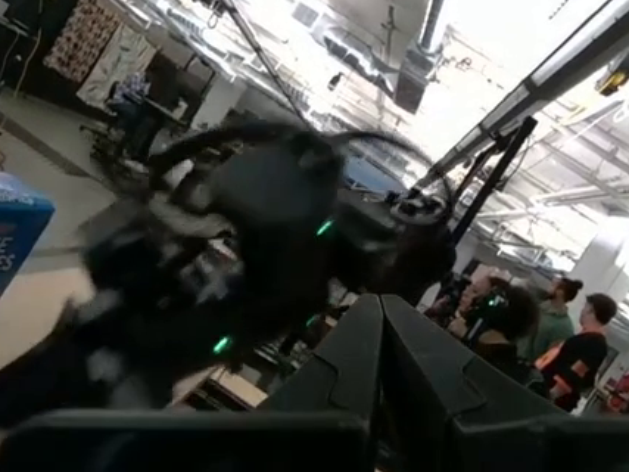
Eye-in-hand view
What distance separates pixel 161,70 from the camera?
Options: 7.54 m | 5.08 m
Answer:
5.08 m
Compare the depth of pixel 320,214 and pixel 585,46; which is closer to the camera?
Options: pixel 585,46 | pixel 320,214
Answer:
pixel 320,214
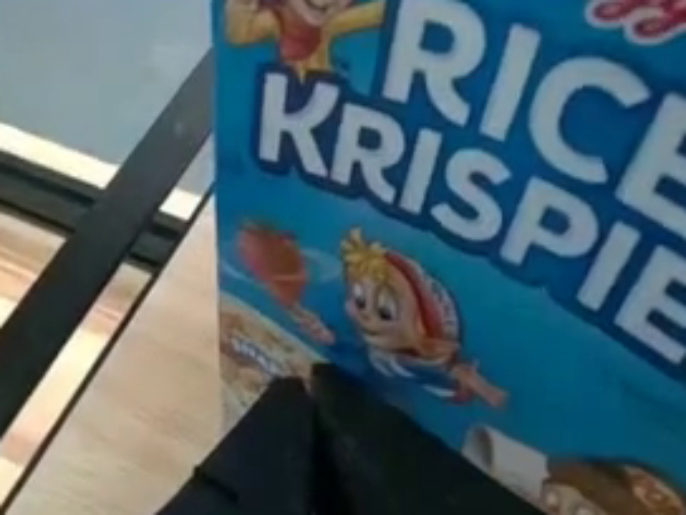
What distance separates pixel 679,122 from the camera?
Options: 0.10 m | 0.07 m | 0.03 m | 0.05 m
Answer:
0.07 m
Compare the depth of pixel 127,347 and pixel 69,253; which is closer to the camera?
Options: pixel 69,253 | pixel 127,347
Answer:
pixel 69,253
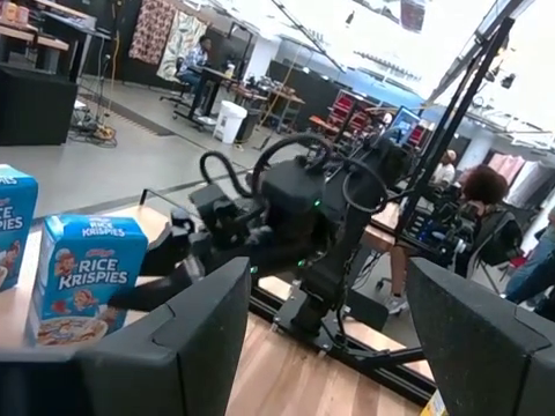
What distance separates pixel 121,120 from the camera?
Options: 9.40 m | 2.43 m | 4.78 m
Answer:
4.78 m
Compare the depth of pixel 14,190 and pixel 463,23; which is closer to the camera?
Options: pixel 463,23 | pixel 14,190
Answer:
pixel 14,190
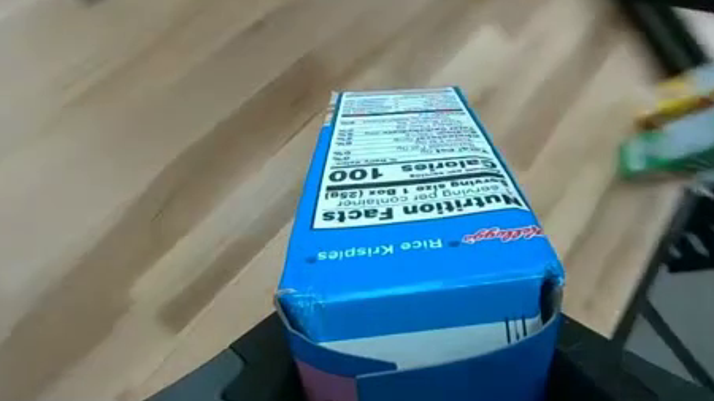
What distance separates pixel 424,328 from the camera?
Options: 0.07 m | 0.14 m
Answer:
0.07 m
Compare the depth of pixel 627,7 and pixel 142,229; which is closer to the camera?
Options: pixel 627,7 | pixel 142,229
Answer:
pixel 142,229
